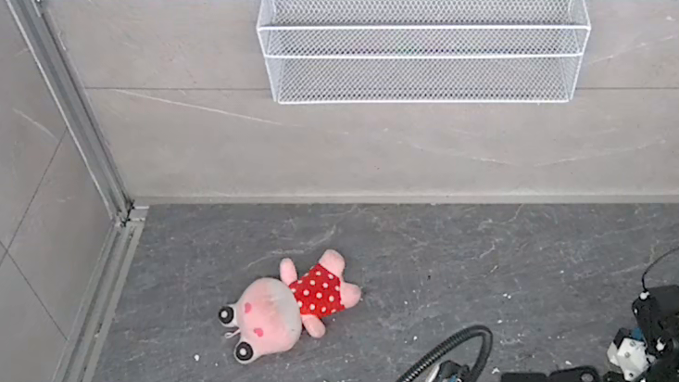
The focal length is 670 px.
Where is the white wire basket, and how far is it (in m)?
(443, 49), 1.026 m
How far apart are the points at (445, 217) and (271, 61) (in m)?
0.441
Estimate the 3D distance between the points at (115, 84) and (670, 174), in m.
0.971
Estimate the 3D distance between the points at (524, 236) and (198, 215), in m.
0.585
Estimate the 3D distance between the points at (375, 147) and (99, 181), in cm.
49.1
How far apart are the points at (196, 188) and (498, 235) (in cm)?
56.1
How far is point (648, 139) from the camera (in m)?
1.171
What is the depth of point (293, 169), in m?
1.204
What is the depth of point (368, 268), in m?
1.134
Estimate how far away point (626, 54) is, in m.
1.045
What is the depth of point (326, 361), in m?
1.020
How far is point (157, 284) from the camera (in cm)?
111.5
